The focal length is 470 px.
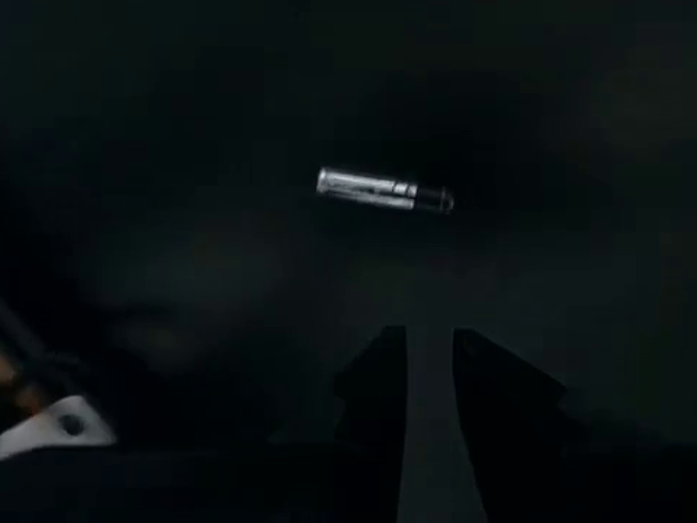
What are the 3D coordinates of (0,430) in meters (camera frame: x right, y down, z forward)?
(-0.151, 0.074, 0.214)

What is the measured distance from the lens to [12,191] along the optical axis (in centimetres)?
18.9

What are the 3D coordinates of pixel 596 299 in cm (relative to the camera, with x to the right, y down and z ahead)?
(9.0, 1.4, 16.5)

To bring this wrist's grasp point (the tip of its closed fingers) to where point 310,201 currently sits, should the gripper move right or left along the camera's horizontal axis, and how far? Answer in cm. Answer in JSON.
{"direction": "left", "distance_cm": 3.2}

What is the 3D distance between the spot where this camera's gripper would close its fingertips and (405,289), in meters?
0.068

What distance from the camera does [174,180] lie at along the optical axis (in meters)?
0.177

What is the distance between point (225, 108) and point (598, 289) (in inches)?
5.78

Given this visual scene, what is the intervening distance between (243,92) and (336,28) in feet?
0.124

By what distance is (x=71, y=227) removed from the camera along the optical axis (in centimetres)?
19.0

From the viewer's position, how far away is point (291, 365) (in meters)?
0.194

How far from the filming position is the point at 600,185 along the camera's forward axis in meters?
0.152

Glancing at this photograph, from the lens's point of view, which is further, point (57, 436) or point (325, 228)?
point (57, 436)

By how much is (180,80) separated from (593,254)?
0.155m

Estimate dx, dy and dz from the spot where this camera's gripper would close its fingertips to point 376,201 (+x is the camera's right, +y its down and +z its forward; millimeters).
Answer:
(-8, -41, 56)

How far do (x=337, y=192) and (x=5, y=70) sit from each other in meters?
0.125

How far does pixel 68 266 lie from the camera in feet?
0.642

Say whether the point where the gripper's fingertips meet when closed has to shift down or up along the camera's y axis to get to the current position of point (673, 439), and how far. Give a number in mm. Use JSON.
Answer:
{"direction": "down", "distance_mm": 51}

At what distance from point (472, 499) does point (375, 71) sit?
178 mm

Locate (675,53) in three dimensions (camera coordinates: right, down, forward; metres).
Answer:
(0.101, -0.064, 0.137)

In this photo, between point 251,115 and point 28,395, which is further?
point 28,395

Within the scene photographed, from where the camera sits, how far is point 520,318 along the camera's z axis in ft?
0.563

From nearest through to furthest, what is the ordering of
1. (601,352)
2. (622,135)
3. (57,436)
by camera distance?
(622,135)
(601,352)
(57,436)

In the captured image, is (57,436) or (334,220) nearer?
(334,220)

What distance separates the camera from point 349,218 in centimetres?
17.1

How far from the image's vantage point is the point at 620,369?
171 mm

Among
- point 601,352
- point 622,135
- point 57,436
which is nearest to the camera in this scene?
point 622,135
